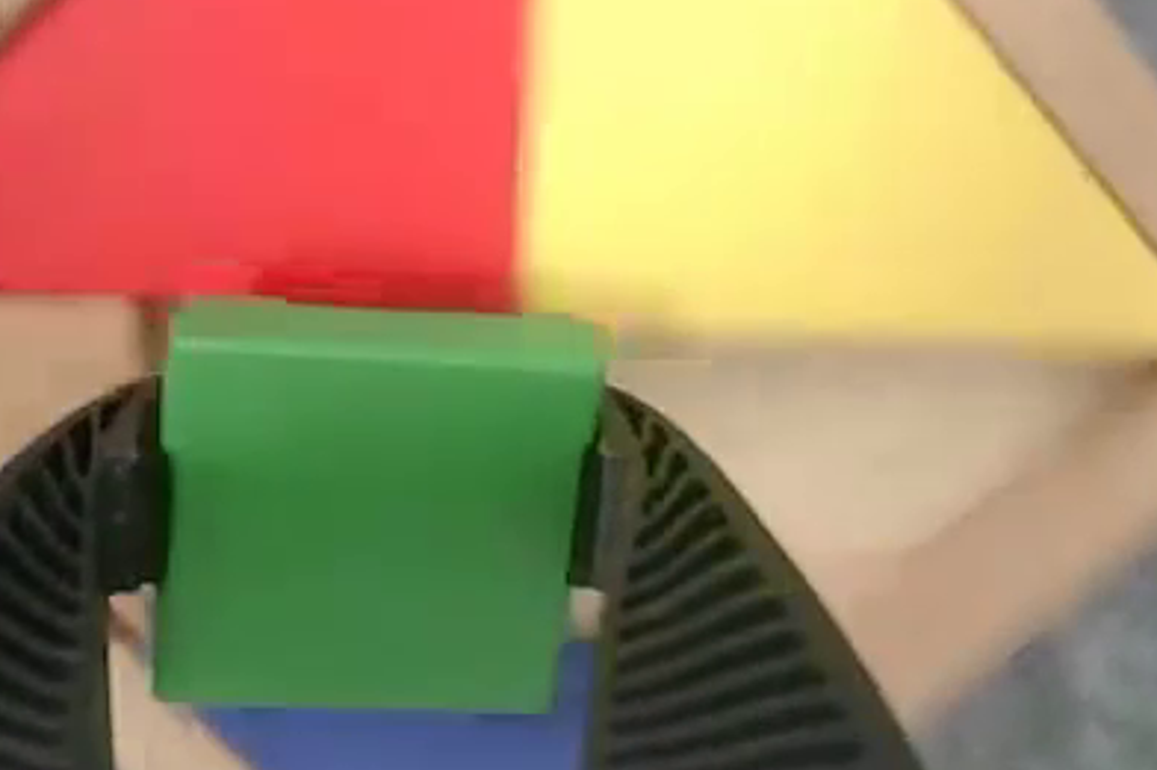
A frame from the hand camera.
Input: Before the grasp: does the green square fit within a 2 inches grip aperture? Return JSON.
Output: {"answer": true}
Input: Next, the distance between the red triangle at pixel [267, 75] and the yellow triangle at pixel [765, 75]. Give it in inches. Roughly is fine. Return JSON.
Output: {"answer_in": 2}
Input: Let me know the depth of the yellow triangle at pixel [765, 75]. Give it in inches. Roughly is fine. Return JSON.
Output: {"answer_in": 5}
